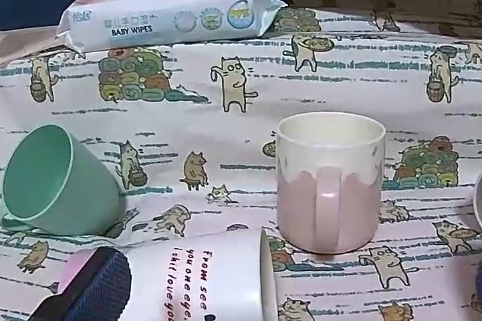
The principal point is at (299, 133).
Using the camera axes x forward, y left, z up, what are the x, y, z coordinates of the green cup in mm? (296, 189, -60)
